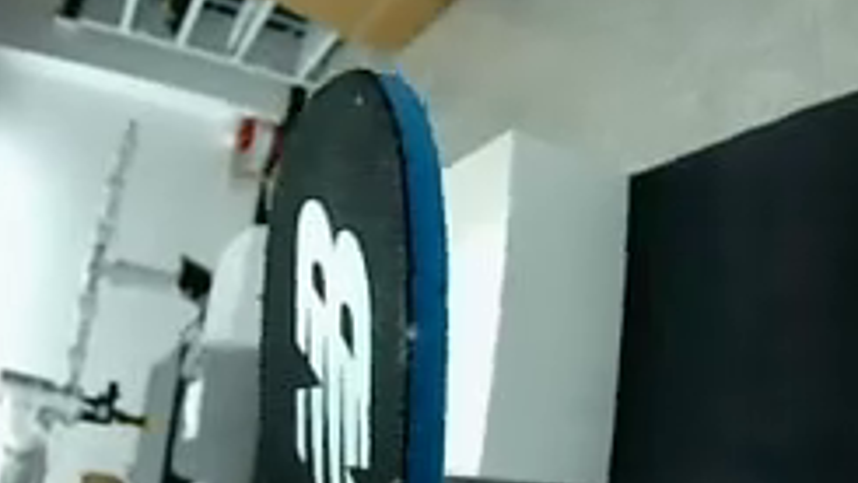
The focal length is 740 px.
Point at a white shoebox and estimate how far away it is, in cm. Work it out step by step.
Location: (541, 215)
Endpoints: (535, 141), (535, 481)
Span in the image = 481 - 141 = 340 px
Real span ≈ 29.8 cm
Distance from the camera = focal length · real span / span in the image = 740 · 29.8 / 340 = 64.9 cm
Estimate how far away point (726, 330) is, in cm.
55.3
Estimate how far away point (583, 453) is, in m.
0.635
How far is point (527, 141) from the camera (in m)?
0.640
